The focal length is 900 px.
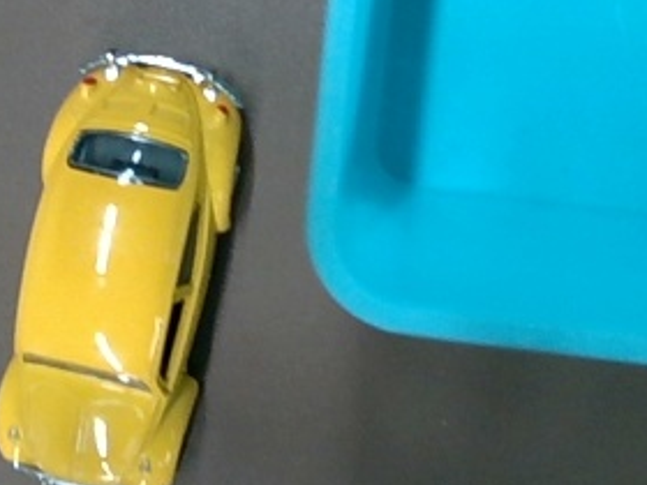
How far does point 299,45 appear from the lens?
21.5 centimetres

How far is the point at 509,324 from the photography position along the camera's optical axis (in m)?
0.122

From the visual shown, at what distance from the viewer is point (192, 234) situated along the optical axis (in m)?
0.197

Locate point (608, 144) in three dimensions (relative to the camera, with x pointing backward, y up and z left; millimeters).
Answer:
(-214, 23, -66)

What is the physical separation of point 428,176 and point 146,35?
0.253 ft

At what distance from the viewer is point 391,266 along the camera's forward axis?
14.7 cm

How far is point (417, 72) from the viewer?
8.40 inches

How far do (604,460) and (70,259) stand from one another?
136 mm

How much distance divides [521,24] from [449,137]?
0.102ft

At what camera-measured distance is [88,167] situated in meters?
0.189

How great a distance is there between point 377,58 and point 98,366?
0.095 meters

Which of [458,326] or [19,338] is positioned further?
[19,338]

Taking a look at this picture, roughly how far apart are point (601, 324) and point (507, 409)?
10.6 centimetres

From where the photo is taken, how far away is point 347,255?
13.2 cm

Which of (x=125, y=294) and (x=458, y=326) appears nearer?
(x=458, y=326)

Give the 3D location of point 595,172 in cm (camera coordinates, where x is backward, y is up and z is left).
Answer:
(-21.5, 1.7, -6.3)

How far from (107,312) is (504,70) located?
0.107 m

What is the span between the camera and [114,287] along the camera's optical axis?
18.9 centimetres

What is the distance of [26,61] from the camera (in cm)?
21.8

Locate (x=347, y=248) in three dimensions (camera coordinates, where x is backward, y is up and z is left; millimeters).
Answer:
(-136, -1, -3)
